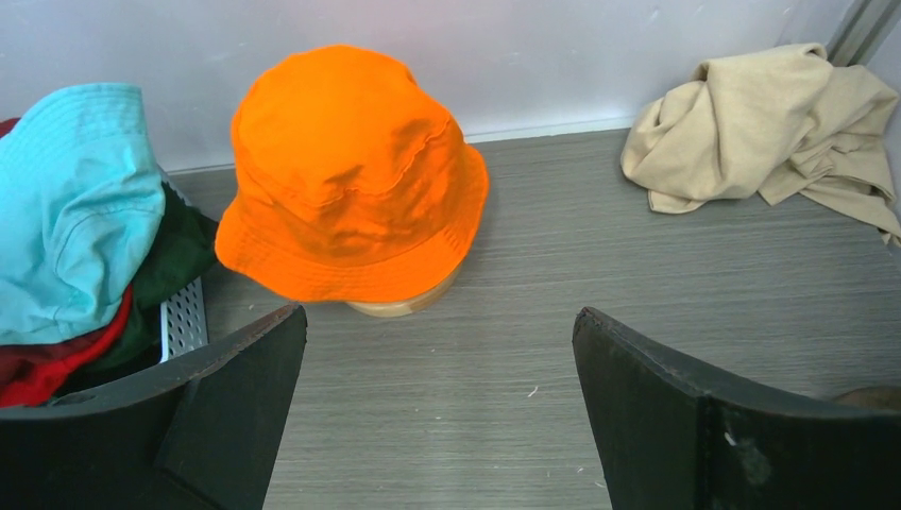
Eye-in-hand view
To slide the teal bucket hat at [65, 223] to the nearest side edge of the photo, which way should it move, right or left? Left.
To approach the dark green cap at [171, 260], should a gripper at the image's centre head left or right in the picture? Left.
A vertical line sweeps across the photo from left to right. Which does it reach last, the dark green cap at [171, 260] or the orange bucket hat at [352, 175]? The orange bucket hat.
